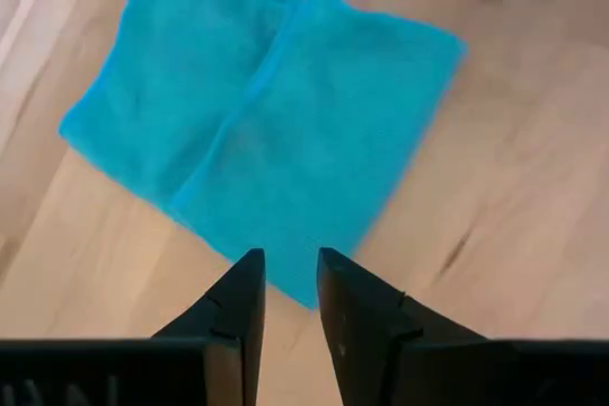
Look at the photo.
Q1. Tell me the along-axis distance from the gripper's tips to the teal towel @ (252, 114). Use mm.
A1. Around 124mm.

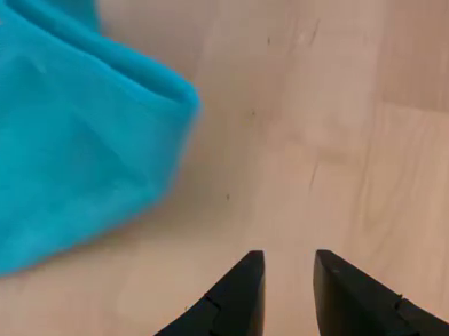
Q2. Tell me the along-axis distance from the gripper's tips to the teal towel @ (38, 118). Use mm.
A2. Around 96mm.

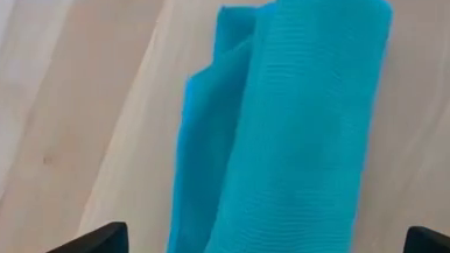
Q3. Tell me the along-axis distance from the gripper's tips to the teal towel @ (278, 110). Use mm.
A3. Around 36mm.

